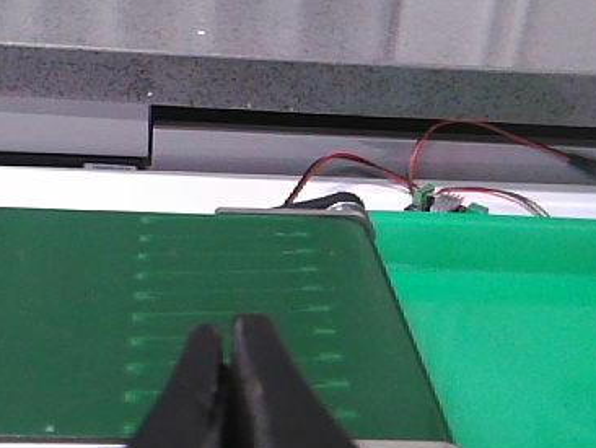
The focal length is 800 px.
Which is further off, the spot at pixel (189,396) or the green tray near (587,347)? The green tray near (587,347), I'd say.
the depth at the spot at pixel (280,189)? Round it. Around 22 in.
which is nearer, the spot at pixel (474,202) or the spot at pixel (158,215) Closer: the spot at pixel (158,215)
Say which is more distant from the camera: the spot at pixel (521,82) or the spot at pixel (108,310). The spot at pixel (521,82) is further.
Can you tell how far the spot at pixel (570,427) is from the camera? Round it. Somewhere near 15 in.
How far is the green tray near (587,347) located from the spot at pixel (474,202)? Round it. Straight line: 5 in.
